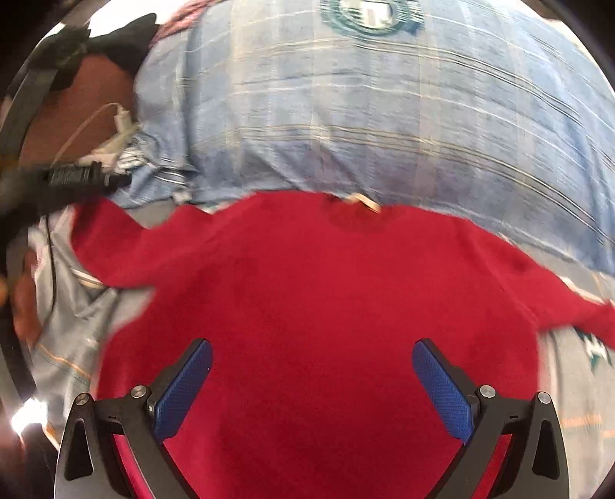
Distance (the surface at (424, 222), the surface at (140, 175)) (m): 0.469
depth to the surface at (140, 175) (m): 0.326
deeper object, the surface at (297, 157) vs the surface at (424, 222): surface at (297, 157)
the surface at (225, 160) / the surface at (285, 127) distance (m): 0.126
the surface at (311, 85) vs the surface at (225, 160) nearer: surface at (311, 85)
distance from the surface at (311, 85) to the surface at (297, 157) (m): 0.120
